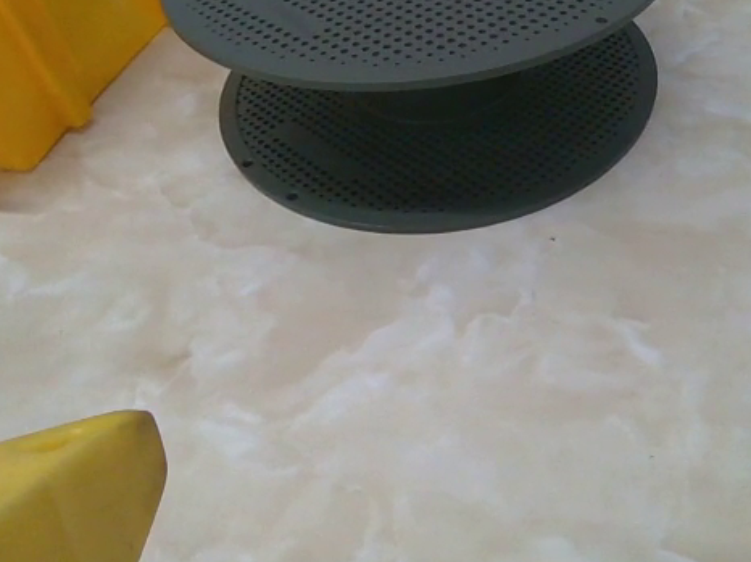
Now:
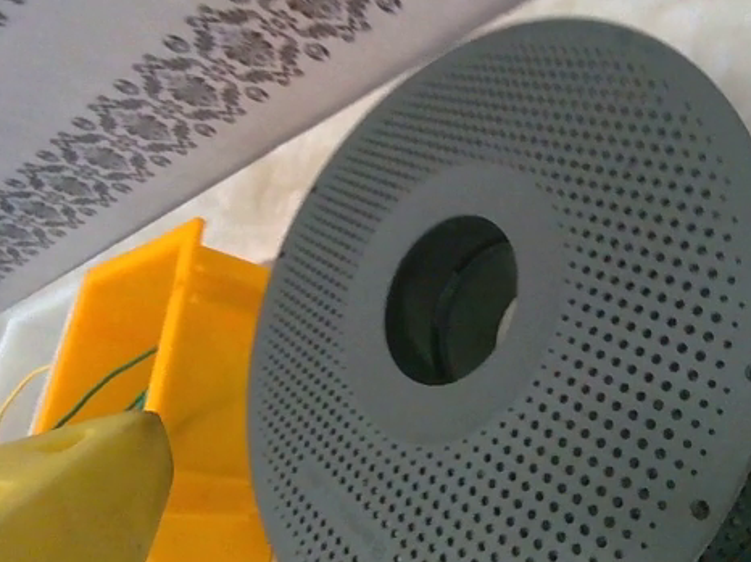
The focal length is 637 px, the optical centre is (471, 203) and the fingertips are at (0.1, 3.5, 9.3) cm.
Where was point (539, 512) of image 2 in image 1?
[476, 15]
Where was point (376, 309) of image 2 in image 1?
out of view
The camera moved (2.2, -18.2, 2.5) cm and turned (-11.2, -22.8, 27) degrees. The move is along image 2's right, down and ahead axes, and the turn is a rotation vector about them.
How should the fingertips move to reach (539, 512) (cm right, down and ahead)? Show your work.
In image 1: (476, 15)
Lens distortion: small
With the camera's turn undone = (476, 15) rotated by (11.2, 22.8, -27) degrees = (611, -186)
Disparity in y = -186 - 512 = -698 px
Pixels from centre = -186 - 203 = -389 px
Depth = (focal length × move down - pixels from centre × move ahead) / disparity = (637 × (-18.2) - (-389) × 2.5) / (-698) = (-11593.4 - (-972.5)) / (-698) = -10620.9 / (-698) = 15.2 cm
Right of the camera = (x - centre x) × depth / focal length = (539 - 471) × 15.2 / 637 = 1.6 cm
Down from the camera = (y - centre y) × depth / focal length = (512 - 203) × 15.2 / 637 = 7.4 cm
Offset = (right, down, depth) - fingertips = (1.6, 7.4, 15.2) - (0.1, 3.5, 9.3) = (1.5, 3.9, 5.9) cm
Between the fingers? no
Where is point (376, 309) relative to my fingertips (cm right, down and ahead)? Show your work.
In image 1: out of view, so can't triangulate
Depth by eye ≈ 21.5 cm
Right of the camera = (x - centre x) × depth / focal length = (376 - 471) × 21.5 / 637 = -3.2 cm
Down from the camera = (y - centre y) × depth / focal length = (309 - 203) × 21.5 / 637 = 3.6 cm
Offset = (right, down, depth) - fingertips = (-3.2, 3.6, 21.5) - (0.1, 3.5, 9.3) = (-3.3, 0.1, 12.2) cm
Between the fingers? no
